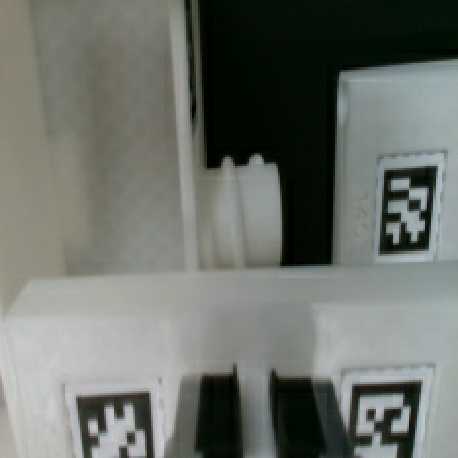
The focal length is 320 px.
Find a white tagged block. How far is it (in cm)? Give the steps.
Location: (119, 420)
Endpoints: (70, 419), (162, 419)
Span in pixels = 162 - 70 = 92 px
Physical span ≈ 2.1 cm
Distance = focal length × physical span / span in pixels = 320 × 2.1 / 92 = 7.3 cm
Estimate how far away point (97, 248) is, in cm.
13.7
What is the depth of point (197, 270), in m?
0.091
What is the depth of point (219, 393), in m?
0.070
